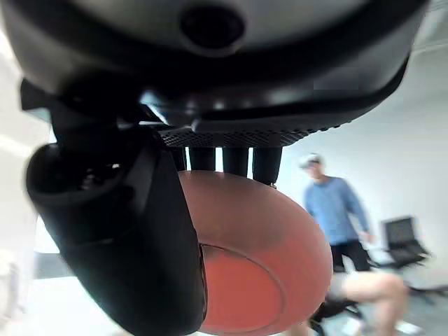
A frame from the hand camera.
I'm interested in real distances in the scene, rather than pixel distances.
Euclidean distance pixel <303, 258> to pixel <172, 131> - 97 mm
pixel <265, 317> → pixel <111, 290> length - 129 mm
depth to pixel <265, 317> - 150 mm
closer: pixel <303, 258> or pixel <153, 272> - Pixel <153, 272>
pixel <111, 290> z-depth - 59 mm
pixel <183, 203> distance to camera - 71 mm
